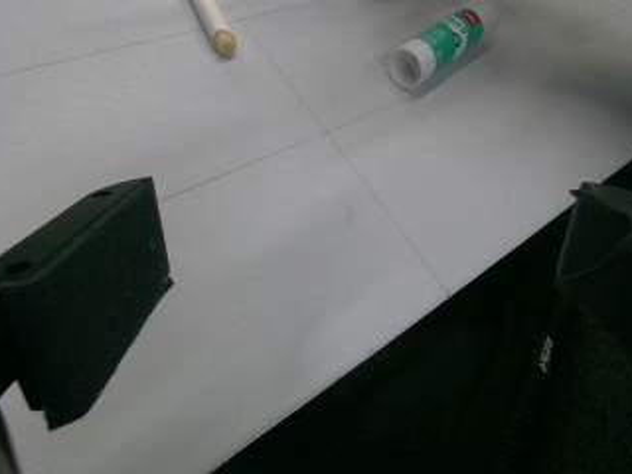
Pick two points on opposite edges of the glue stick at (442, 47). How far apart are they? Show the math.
Physical size ≈ 2.2 cm
Endpoints: (430, 29), (451, 60)
Apparent size = √((451 − 430)² + (60 − 29)²) = 37 px
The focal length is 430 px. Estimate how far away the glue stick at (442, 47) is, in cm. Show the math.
Distance = focal length × physical size / apparent size = 430 × 2.2 / 37 = 25.6 cm
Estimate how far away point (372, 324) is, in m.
0.192
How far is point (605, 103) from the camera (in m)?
0.313
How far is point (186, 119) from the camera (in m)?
0.214
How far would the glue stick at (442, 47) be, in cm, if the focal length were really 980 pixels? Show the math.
Distance = focal length × physical size / apparent size = 980 × 2.2 / 37 = 58.3 cm
